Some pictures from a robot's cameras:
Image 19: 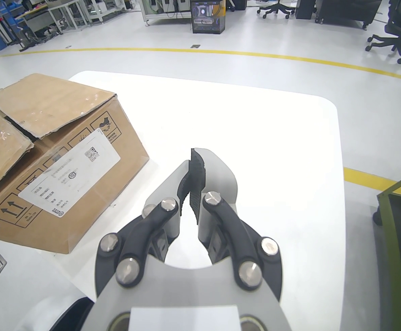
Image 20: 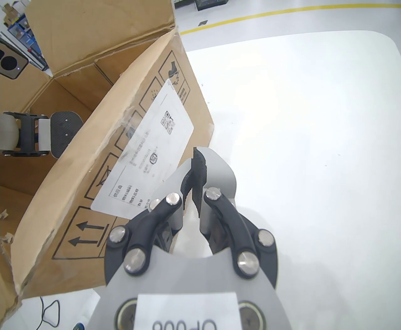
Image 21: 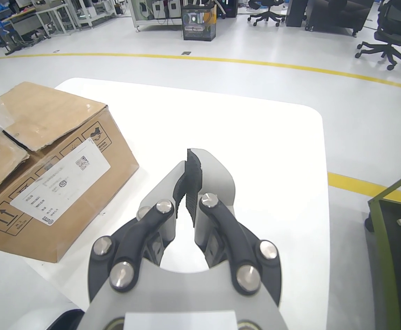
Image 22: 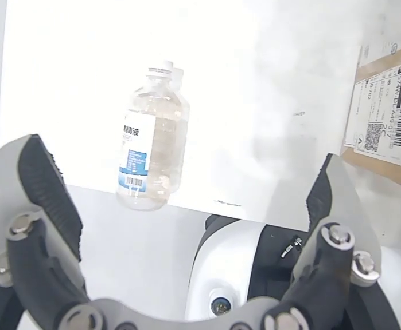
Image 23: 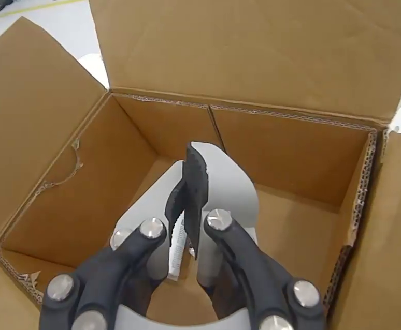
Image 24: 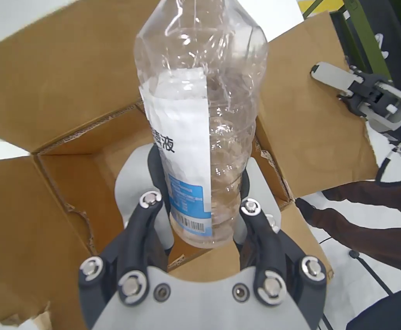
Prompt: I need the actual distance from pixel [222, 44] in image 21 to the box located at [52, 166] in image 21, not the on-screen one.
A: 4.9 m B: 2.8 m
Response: B

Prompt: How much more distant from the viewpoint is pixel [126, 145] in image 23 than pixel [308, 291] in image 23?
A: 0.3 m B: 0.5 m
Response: A

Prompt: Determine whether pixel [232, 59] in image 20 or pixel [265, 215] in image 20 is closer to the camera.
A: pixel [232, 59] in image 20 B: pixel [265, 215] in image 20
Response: B

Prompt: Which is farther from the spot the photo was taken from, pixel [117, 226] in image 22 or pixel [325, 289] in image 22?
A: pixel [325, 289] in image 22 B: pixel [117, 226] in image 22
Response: B

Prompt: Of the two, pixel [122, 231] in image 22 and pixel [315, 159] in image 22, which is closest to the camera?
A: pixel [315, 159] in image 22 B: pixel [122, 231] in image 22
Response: A

